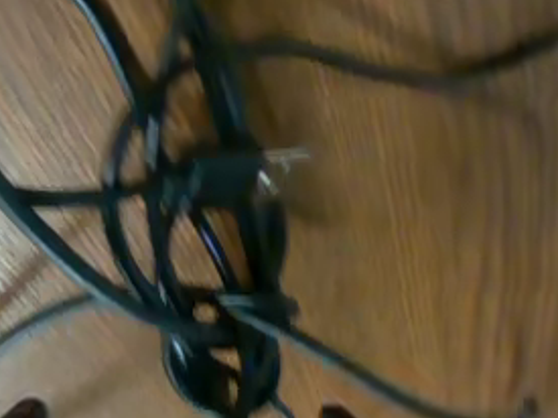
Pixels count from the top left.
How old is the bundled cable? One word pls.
Unknown
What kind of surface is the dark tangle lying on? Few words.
A brown wood-grain surface
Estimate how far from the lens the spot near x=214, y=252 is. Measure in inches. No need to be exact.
7 inches
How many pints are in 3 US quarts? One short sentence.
There are 6 US pints in 3 US quarts.
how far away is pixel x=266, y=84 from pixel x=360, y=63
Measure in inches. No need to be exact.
1 inch
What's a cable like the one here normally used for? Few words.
Carrying power or data
